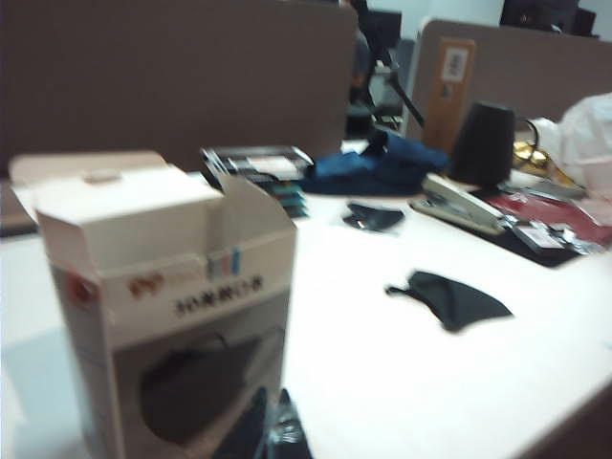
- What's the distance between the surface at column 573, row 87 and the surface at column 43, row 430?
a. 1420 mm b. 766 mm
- a
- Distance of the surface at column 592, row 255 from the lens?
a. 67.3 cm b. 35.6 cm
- a
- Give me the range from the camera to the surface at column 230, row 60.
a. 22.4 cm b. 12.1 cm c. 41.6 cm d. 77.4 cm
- d
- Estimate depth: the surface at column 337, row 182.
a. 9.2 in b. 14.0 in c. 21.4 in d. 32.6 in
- d
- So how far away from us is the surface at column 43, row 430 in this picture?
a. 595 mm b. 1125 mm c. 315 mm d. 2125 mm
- c
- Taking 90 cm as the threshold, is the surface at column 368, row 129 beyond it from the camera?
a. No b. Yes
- b
